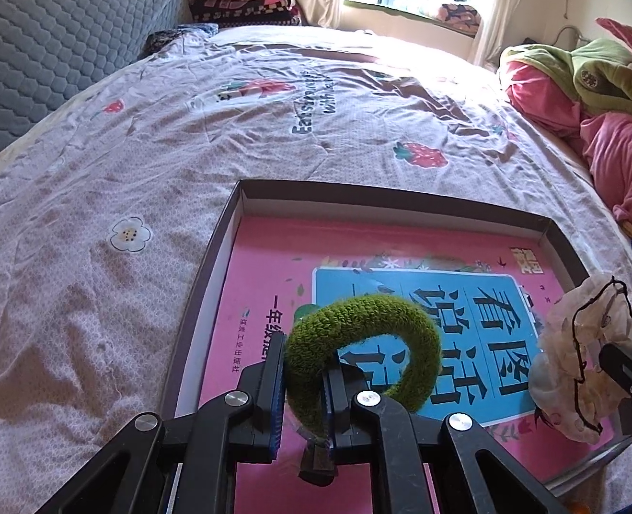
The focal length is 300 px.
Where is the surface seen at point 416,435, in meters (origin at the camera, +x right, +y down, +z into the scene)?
(0.027, 0.046, 0.064)

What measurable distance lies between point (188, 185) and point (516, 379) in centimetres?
29.2

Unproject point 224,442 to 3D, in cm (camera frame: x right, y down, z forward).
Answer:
(-2.2, 4.5, 5.9)

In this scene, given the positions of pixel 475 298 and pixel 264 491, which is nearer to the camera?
pixel 264 491

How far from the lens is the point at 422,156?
32.4cm

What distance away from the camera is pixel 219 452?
55 millimetres

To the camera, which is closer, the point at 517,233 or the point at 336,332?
the point at 336,332

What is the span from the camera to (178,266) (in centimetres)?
18.7

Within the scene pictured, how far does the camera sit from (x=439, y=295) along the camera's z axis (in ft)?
0.62

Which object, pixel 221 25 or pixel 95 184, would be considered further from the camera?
pixel 221 25

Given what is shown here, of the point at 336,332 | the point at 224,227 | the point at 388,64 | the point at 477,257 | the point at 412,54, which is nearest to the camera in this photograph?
the point at 336,332

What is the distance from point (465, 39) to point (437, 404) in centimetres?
309.9

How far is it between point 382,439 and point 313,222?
0.18 meters

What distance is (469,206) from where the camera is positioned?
0.23m

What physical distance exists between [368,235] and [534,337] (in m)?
0.15

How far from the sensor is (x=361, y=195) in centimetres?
22.5

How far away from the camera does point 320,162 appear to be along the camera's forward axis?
0.29 metres

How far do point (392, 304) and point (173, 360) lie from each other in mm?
98

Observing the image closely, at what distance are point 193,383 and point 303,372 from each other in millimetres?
70

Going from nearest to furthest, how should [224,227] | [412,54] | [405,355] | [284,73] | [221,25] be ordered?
[405,355] < [224,227] < [284,73] < [412,54] < [221,25]

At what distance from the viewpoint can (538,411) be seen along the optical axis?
0.424 ft

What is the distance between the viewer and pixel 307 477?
11.0cm

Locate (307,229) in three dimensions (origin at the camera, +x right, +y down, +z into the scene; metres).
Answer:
(-0.006, -0.021, 0.222)
